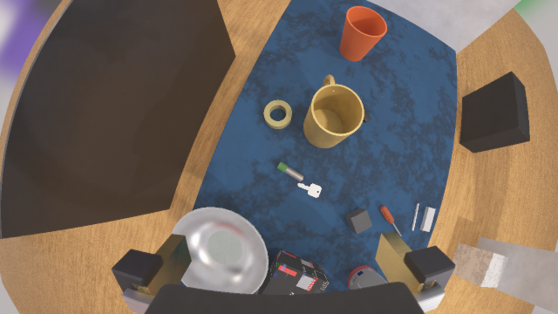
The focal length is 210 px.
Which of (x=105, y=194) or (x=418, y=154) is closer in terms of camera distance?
(x=418, y=154)

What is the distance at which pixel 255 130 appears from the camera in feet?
1.296

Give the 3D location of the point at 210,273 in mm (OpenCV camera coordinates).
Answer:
(-133, 225, 347)

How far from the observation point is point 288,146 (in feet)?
1.283

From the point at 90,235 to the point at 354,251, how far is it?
1.645 m

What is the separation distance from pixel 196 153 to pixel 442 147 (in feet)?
3.421

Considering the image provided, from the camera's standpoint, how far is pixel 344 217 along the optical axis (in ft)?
1.226

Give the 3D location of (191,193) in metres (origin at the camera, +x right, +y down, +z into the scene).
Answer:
(-0.455, 0.188, 1.012)

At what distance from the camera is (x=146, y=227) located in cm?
98.8

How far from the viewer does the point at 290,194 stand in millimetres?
380

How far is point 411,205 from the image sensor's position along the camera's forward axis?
0.374m

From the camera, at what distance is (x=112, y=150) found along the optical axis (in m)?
0.493

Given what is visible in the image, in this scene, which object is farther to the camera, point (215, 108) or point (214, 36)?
point (215, 108)

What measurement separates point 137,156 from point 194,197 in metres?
0.444

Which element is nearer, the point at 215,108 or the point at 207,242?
the point at 207,242

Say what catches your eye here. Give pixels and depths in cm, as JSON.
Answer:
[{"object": "cube", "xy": [358, 221], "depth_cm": 34.0}, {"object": "box", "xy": [293, 276], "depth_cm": 29.1}, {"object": "mug", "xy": [332, 114], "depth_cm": 39.4}, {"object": "key", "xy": [311, 189], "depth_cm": 37.8}, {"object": "screwdriver", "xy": [389, 217], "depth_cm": 35.9}, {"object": "battery", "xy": [290, 172], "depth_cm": 37.1}]

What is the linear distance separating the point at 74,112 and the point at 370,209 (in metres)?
0.692

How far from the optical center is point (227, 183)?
0.383 meters
